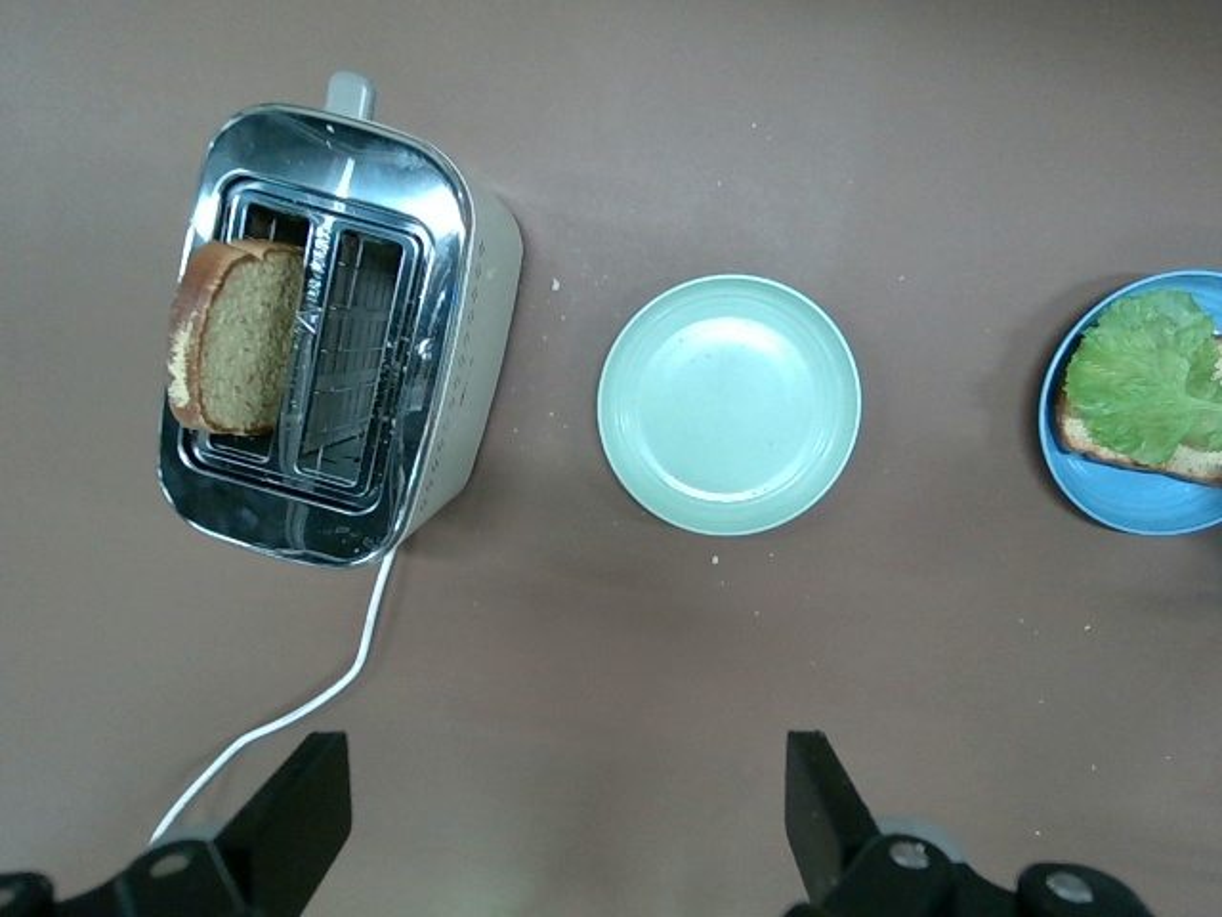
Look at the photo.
(1) Tell me if the mint-green plate seen at (730, 405) would slide into a 420 mm opening without touching the sides. (Y/N)
Solution: Y.
(2) Given the toaster and the blue plate seen at (1144, 499), return the one farther from the camera. Use a full sentence.
Solution: Comparing the toaster with the blue plate seen at (1144, 499), the object at greater depth is the blue plate.
(3) What depth would a depth sensor at the camera report for the mint-green plate seen at (730, 405) in mm? Use a full sentence.
Solution: Relative to the camera, the mint-green plate seen at (730, 405) sits at a depth of 578 mm.
